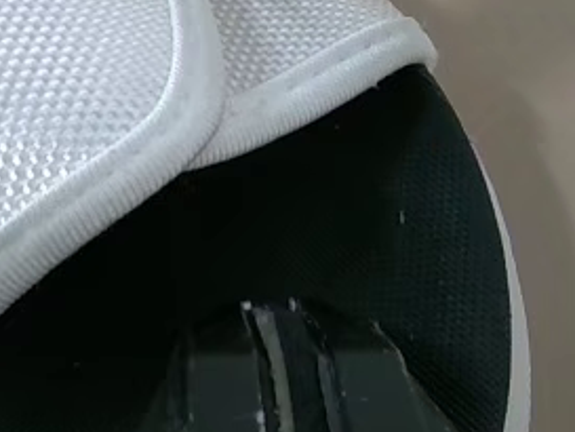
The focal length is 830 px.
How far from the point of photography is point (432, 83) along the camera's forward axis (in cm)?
11.7

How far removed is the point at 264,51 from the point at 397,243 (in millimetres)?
29

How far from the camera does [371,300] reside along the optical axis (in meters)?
0.10

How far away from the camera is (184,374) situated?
72mm

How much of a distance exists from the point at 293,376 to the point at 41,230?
32 millimetres

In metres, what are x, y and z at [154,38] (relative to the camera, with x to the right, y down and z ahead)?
(-0.016, -0.021, 0.096)

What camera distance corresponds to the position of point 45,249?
8.4cm

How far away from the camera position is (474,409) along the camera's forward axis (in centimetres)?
9.6

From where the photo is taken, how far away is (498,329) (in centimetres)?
10.1

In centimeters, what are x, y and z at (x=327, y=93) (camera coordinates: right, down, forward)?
(0.5, -1.6, 10.8)

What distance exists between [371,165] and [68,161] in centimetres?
4.1

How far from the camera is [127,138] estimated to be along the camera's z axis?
8.8 centimetres

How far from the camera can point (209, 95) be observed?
0.10m

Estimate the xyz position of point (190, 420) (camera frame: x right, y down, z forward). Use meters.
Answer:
(-0.008, 0.016, 0.065)

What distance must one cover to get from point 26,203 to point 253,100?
1.25 inches

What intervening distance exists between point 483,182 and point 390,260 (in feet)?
0.06

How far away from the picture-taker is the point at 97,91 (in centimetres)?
9.0
